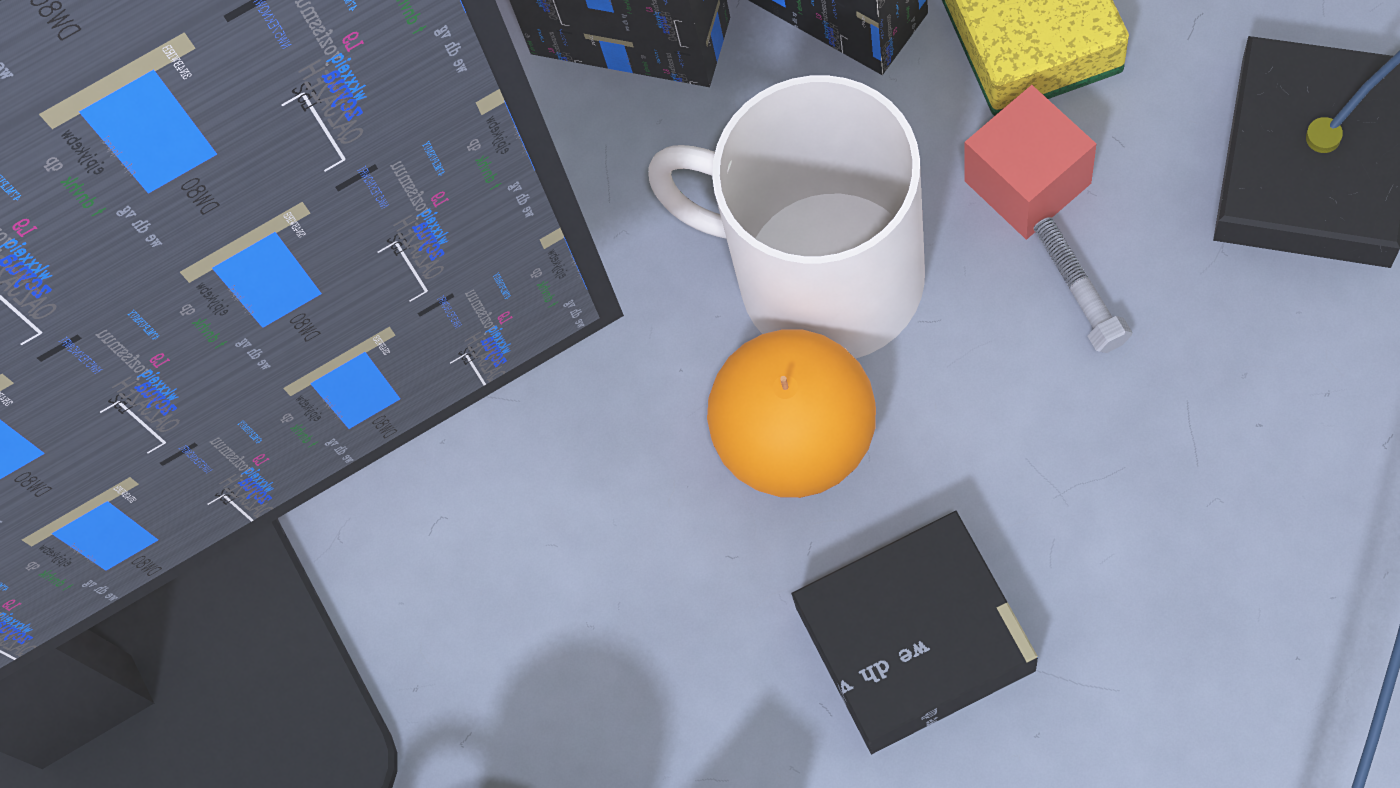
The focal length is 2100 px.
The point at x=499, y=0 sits 1.02 m from the camera.
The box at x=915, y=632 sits 0.86 m from the camera.
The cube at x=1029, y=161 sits 0.91 m from the camera.
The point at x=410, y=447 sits 0.95 m from the camera.
